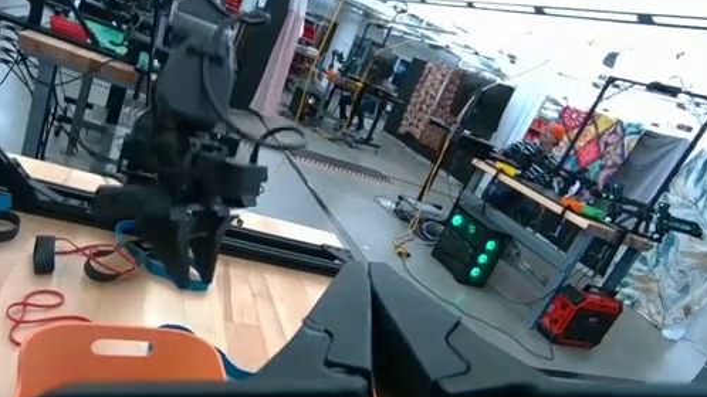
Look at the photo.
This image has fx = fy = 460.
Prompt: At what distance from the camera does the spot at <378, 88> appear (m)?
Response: Roughly 5.59 metres.

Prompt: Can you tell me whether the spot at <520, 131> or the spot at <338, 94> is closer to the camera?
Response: The spot at <520, 131>.

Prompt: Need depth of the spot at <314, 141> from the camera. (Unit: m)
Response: Roughly 5.40 metres.

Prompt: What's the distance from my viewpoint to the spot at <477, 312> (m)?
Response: Roughly 3.18 metres.

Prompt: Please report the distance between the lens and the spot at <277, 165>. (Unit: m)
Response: Roughly 4.46 metres.

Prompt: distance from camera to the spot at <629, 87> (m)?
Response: Roughly 3.92 metres.

